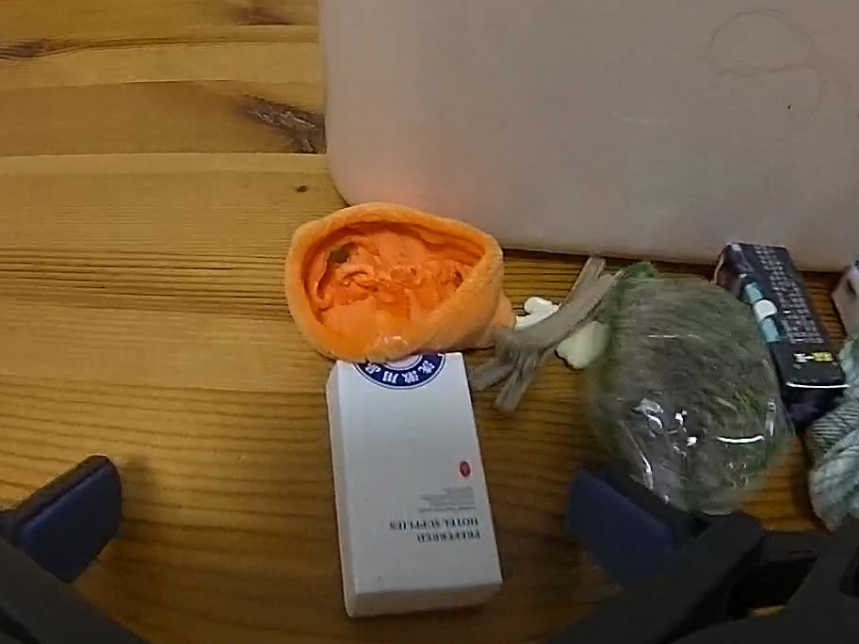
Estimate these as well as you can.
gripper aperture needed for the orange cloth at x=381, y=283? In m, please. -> 0.053 m
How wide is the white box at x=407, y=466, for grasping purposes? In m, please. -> 0.032 m
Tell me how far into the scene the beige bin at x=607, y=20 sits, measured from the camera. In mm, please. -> 133 mm
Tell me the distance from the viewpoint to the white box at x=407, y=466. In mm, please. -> 147 mm
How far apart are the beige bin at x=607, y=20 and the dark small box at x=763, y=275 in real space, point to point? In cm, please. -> 9.1 cm
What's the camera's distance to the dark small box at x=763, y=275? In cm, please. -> 17.4 cm
